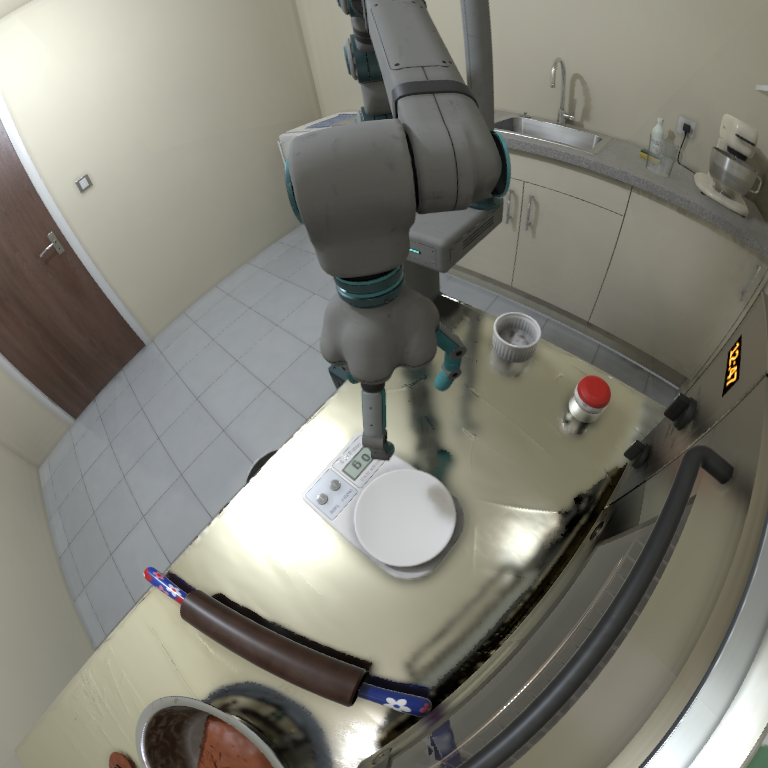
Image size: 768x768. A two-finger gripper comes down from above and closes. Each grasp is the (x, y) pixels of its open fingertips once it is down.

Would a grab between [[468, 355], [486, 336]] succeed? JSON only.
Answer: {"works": false, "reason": "finger_hits_object"}

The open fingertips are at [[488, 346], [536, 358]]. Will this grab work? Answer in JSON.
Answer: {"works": true}

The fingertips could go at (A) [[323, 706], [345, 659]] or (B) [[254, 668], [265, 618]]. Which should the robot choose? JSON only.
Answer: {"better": "B", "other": "off_balance"}

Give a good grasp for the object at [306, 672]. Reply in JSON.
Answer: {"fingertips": [[258, 669], [275, 624]]}

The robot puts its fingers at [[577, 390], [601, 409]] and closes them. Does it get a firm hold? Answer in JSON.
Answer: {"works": false, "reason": "too_narrow"}

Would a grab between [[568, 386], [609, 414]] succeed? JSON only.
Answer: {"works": true}

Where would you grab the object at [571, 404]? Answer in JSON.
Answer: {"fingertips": [[570, 386], [608, 413]]}

